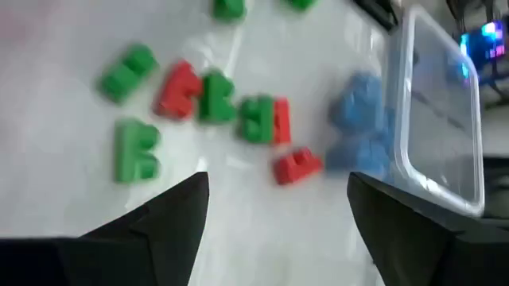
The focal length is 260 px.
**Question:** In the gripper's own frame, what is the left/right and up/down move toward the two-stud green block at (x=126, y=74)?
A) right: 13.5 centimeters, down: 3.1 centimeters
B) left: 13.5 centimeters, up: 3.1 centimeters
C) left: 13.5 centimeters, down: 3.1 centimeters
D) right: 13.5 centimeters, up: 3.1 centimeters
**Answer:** B)

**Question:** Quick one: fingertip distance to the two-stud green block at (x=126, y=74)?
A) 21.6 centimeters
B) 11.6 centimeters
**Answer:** A)

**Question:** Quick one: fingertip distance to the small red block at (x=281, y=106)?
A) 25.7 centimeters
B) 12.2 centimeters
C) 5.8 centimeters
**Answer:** A)

